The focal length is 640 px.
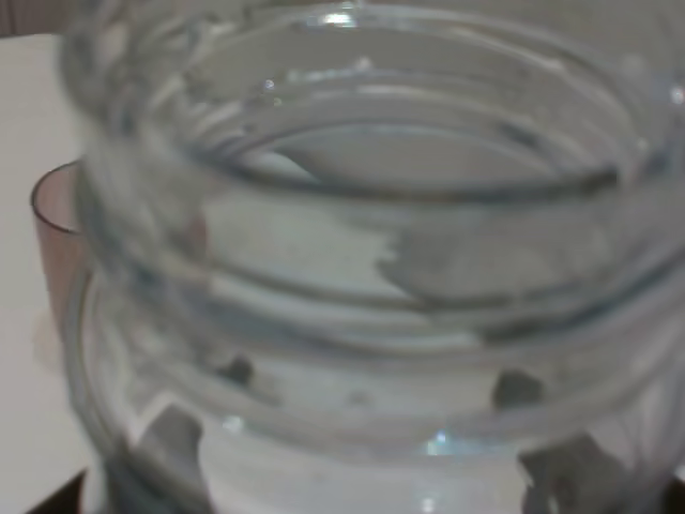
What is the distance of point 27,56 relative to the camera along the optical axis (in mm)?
656

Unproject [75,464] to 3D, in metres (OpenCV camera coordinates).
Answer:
(-0.039, 0.030, 0.097)

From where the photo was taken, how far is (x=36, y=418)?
0.334 m

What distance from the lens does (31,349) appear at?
36.8cm

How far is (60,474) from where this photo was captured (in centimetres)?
9.3

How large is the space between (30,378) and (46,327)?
0.130 ft

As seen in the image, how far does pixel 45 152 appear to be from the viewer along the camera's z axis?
0.528 metres

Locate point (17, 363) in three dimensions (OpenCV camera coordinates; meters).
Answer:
(-0.178, 0.056, 0.359)

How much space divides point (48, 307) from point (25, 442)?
9.8cm

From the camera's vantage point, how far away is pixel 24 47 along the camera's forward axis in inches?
26.34

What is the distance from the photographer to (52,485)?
91 mm

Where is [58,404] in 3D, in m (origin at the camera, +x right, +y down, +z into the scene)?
(-0.148, 0.075, 0.343)

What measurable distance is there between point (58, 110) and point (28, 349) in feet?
0.964

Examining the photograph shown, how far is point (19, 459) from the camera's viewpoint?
31.5 centimetres

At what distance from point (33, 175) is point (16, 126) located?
0.257ft

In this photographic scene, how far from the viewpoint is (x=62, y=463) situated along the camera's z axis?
0.308ft
